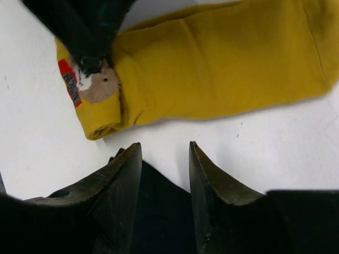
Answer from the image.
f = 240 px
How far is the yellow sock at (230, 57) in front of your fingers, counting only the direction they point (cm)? Approx. 6.9 cm.
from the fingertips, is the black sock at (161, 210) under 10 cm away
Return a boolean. True
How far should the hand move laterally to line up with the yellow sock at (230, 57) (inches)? Approximately 1.9 in to the right.
